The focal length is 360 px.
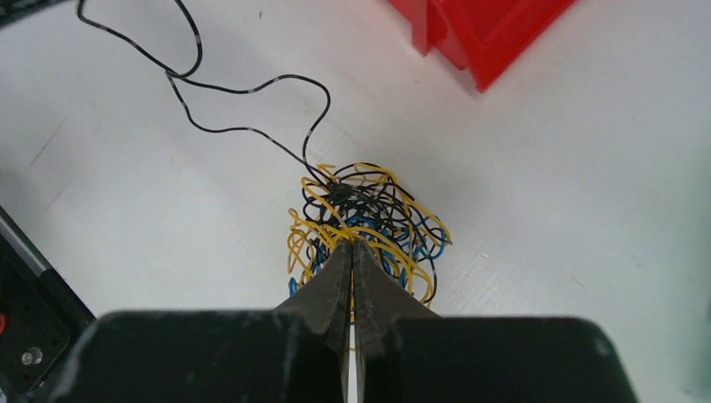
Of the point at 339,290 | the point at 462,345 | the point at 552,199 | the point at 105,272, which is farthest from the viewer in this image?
the point at 105,272

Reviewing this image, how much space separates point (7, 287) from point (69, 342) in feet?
0.248

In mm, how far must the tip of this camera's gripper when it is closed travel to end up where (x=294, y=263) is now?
123

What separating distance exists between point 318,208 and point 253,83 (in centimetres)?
11.3

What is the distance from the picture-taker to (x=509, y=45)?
21.0 centimetres

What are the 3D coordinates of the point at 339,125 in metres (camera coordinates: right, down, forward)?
(-0.011, -0.056, 0.265)

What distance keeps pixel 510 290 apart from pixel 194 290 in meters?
0.233

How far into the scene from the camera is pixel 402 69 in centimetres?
25.9

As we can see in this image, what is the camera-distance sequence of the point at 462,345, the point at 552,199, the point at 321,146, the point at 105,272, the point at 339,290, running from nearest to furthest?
the point at 462,345
the point at 339,290
the point at 552,199
the point at 321,146
the point at 105,272

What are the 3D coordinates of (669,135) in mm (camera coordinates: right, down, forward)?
(201, -42, 226)

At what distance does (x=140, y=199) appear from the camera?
0.292 metres

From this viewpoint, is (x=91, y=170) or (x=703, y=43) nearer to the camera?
(x=703, y=43)

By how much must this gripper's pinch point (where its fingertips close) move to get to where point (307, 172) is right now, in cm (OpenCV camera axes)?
(-3.4, -4.0, 11.8)

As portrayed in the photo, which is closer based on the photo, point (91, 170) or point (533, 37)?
point (533, 37)

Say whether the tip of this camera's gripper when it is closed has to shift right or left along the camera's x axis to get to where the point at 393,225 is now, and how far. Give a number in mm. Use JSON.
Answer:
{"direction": "right", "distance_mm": 27}

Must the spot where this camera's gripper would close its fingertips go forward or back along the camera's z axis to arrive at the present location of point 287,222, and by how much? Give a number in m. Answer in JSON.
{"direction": "forward", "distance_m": 0.118}

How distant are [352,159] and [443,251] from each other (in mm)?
91

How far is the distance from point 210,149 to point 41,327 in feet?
0.684

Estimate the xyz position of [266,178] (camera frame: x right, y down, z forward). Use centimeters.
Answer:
(-6.7, -1.8, 27.3)

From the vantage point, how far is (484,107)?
24.7cm

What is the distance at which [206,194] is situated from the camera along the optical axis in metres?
0.281

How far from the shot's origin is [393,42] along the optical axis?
26.1cm

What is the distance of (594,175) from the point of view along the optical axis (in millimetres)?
232

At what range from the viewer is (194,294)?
27.8 centimetres

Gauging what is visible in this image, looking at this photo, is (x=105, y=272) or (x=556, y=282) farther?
(x=105, y=272)

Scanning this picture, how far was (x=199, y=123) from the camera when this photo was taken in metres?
0.286

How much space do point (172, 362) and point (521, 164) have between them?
250 mm
